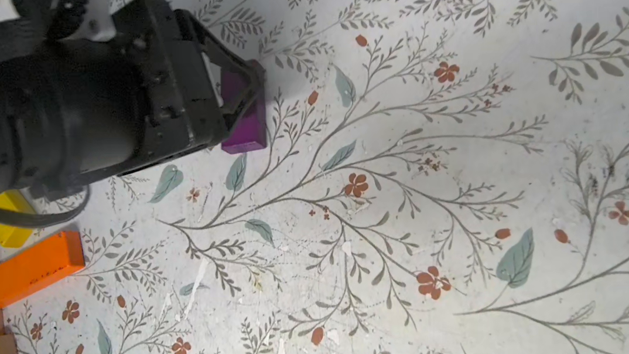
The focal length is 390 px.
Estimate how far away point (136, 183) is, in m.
0.31
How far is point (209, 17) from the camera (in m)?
0.32
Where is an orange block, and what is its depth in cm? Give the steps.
Position in the image: (51, 260)
Edges: (22, 251), (41, 289)
Apparent size = √((41 − 22)² + (289 − 251)²) = 42 px
Actual size ≈ 3.3 cm
Distance = focal length × actual size / apparent size = 390 × 3.3 / 42 = 30.6 cm
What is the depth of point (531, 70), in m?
0.24
